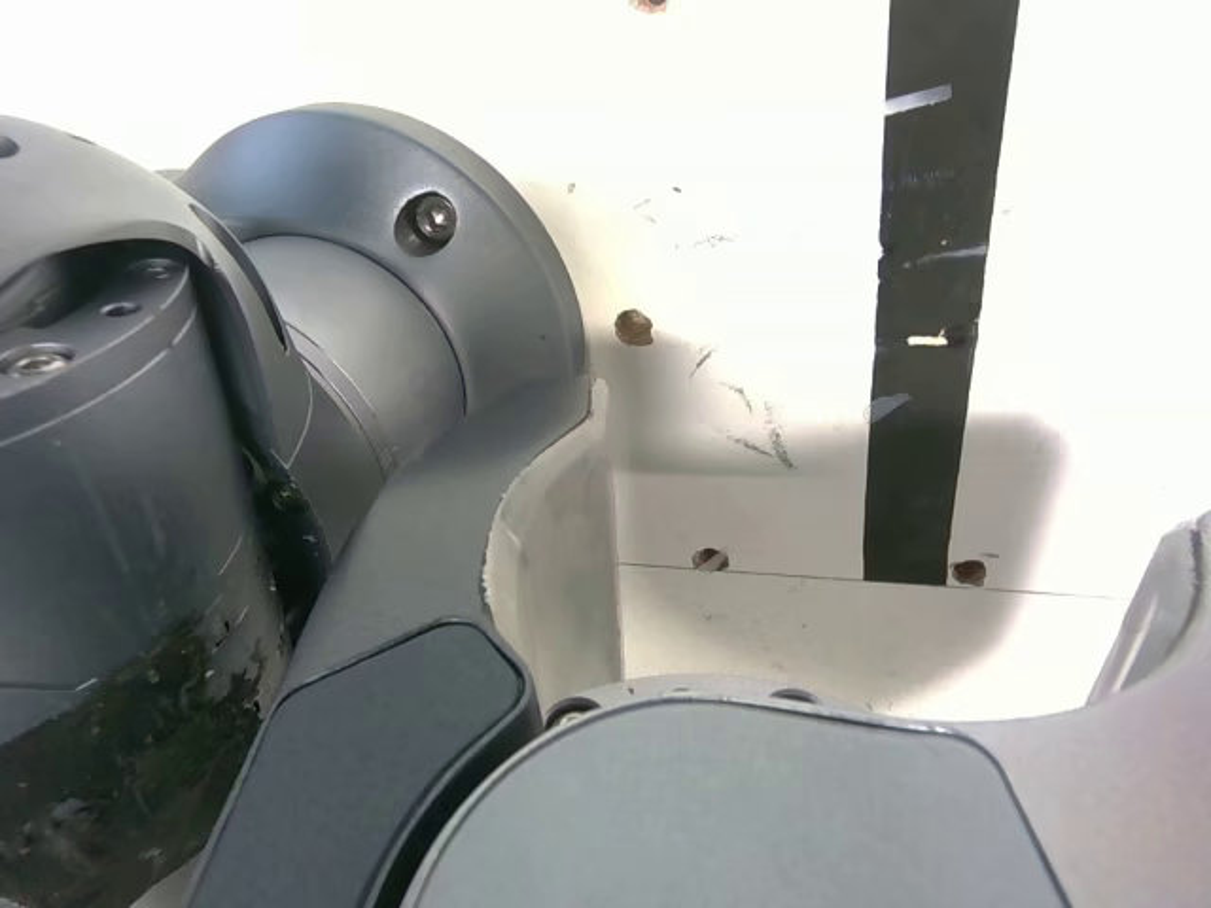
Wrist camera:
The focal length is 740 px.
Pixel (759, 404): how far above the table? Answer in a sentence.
Measured up from the table, pixel (759, 404) is at 0.000 m.
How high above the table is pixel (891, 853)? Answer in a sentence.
Measured up from the table, pixel (891, 853) is at 0.126 m.
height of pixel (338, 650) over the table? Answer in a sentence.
Pixel (338, 650) is 0.114 m above the table.
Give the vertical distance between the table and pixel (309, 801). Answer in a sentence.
Measured up from the table, pixel (309, 801) is at 0.129 m.
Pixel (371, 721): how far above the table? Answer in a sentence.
Measured up from the table, pixel (371, 721) is at 0.121 m.
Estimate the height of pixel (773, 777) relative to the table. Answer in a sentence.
Pixel (773, 777) is 0.122 m above the table.
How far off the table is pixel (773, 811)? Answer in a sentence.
Pixel (773, 811) is 0.125 m above the table.
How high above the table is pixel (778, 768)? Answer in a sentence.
Relative to the table, the height of pixel (778, 768) is 0.121 m.
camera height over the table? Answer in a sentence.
The camera is 0.155 m above the table.
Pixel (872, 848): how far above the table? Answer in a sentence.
Relative to the table, the height of pixel (872, 848) is 0.126 m.
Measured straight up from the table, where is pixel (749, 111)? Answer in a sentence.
Pixel (749, 111) is 0.000 m above the table.
